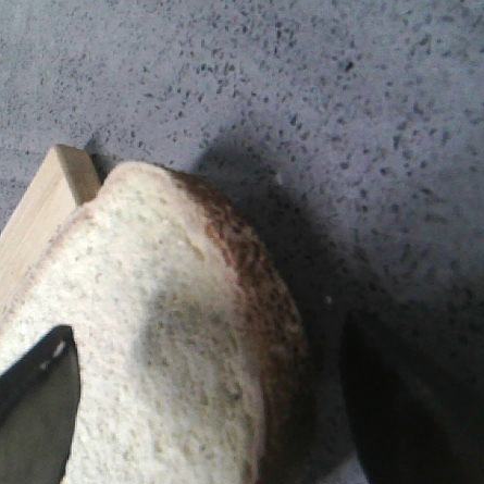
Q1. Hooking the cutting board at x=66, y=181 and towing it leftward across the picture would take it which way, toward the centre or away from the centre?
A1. away from the centre

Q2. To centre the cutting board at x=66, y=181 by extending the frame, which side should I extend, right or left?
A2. left

